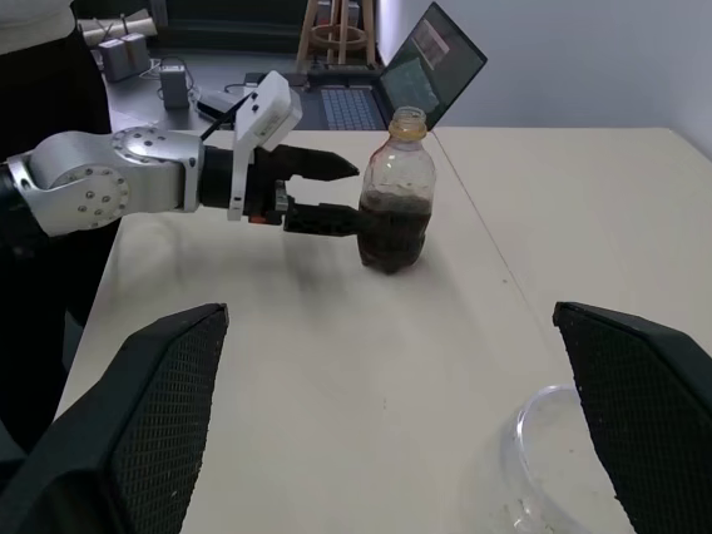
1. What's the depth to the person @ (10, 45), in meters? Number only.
0.491
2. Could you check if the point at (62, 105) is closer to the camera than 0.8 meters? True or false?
True
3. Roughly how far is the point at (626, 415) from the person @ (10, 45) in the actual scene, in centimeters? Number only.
62.5
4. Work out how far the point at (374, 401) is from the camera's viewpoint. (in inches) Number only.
14.6
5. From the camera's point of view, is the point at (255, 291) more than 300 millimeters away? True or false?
True
